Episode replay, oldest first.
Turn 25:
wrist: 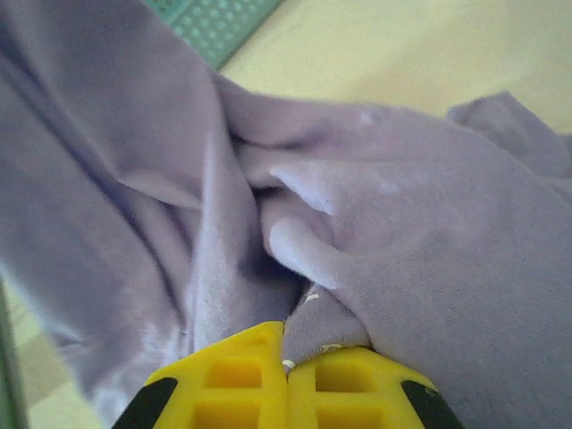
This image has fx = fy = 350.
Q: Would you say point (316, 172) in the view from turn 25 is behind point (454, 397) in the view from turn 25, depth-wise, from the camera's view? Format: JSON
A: {"answer": true}
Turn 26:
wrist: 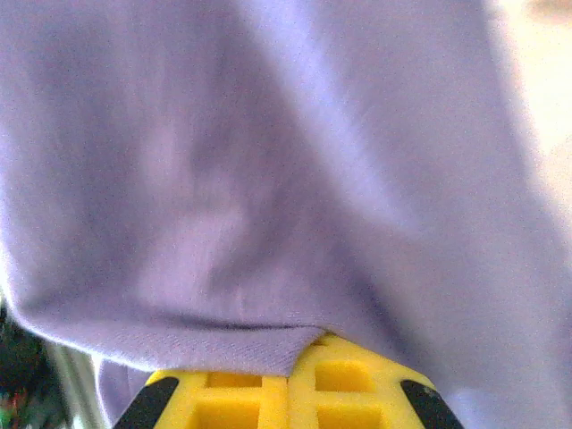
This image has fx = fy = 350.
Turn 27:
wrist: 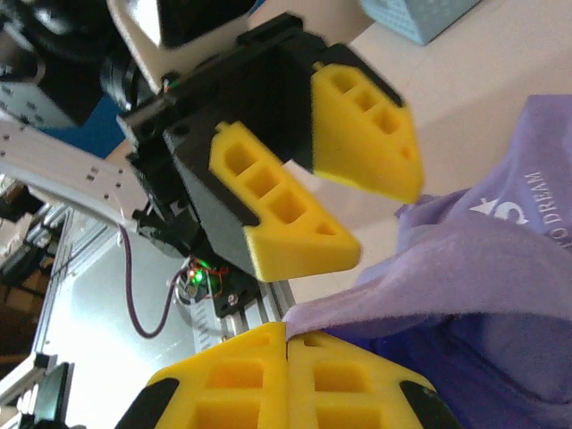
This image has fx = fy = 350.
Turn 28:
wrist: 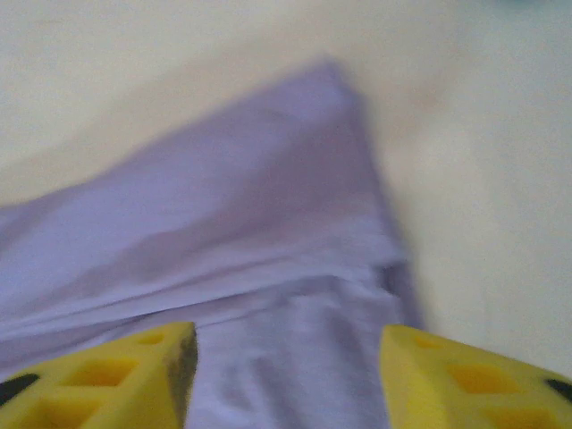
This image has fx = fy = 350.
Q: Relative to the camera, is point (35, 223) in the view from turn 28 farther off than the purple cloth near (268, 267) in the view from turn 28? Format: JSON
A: {"answer": true}
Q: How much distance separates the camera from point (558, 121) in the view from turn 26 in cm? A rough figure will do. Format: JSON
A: {"answer_cm": 36}
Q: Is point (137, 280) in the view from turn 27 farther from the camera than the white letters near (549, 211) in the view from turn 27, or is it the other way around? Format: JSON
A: {"answer": "point (137, 280) in the view from turn 27"}
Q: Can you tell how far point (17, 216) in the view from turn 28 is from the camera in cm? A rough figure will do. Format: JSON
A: {"answer_cm": 26}
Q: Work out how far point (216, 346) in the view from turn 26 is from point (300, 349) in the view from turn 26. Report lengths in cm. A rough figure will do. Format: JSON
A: {"answer_cm": 2}
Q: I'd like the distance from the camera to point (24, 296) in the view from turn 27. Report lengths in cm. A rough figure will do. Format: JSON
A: {"answer_cm": 270}
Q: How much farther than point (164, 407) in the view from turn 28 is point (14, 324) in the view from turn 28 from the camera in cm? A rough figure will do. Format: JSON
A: {"answer_cm": 18}
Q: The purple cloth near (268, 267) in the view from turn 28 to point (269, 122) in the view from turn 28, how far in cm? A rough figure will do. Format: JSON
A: {"answer_cm": 9}
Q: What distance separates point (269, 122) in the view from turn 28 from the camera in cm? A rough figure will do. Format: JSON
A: {"answer_cm": 21}
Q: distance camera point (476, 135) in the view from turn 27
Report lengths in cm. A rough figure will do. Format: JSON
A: {"answer_cm": 37}
